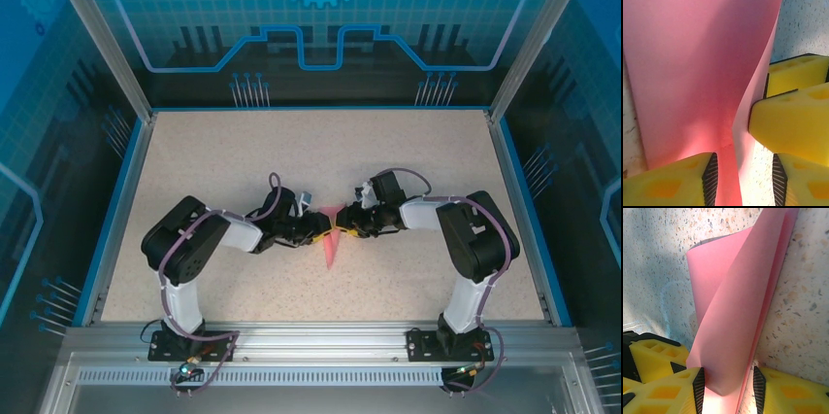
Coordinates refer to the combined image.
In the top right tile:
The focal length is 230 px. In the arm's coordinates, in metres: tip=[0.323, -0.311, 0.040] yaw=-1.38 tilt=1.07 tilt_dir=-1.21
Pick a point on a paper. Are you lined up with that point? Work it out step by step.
Paper: at (694, 43)
Going straight down, the gripper lands at: (693, 144)
Offset right in the picture ≈ 0.006 m
Offset up in the picture ≈ 0.046 m
Picture right, in the arm's axes = (cos(yaw), sin(yaw)) = (cos(-1.38), sin(-1.38)) = (0.190, -0.982)
Picture up, in the arm's axes = (-sin(yaw), cos(yaw)) = (0.982, 0.190)
Move = offset right × picture right + offset up × picture up = 0.006 × (0.190, -0.982) + 0.046 × (0.982, 0.190) = (0.046, 0.003) m
Target = tip + move = (0.323, -0.311) + (0.046, 0.003) = (0.369, -0.308) m
Length of the move = √(0.046² + 0.003²) = 0.046 m
Lined up (within 0.02 m)? 0.046 ≥ 0.02, so no
